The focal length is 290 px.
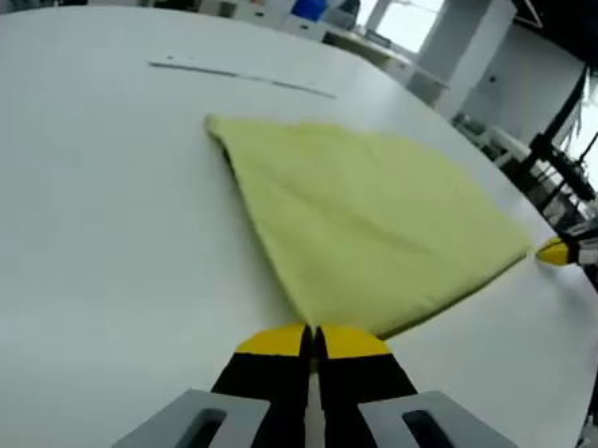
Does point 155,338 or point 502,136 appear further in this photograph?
point 502,136

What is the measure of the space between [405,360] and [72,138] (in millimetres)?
274

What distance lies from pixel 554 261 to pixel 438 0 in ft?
17.556

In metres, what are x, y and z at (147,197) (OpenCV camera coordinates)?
(-0.092, -0.015, 0.157)

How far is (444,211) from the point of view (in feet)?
0.891

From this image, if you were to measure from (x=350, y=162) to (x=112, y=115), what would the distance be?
223mm

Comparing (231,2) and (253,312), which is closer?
(253,312)

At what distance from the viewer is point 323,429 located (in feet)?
0.338

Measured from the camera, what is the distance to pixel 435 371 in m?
0.139

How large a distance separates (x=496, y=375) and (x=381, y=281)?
0.116 meters

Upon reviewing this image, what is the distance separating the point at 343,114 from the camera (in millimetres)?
375

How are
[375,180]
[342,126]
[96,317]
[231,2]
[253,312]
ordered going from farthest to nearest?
[231,2] > [342,126] > [375,180] > [253,312] > [96,317]

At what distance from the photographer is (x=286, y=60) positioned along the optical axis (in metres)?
0.500

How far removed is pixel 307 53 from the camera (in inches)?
24.62

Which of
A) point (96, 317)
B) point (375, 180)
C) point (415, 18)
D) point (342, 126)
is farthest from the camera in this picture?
point (415, 18)

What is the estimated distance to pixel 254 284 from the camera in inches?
5.75

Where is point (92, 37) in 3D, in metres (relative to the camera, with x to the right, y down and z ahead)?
(-0.365, -0.312, 0.318)

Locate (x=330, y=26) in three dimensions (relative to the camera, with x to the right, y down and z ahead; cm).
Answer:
(28.0, -188.8, 226.9)

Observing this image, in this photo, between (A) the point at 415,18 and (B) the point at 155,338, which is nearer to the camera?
(B) the point at 155,338

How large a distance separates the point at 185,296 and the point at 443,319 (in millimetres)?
161

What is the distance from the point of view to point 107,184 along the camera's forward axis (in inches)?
5.92

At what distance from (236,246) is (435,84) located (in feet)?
13.096

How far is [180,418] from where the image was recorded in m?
0.054
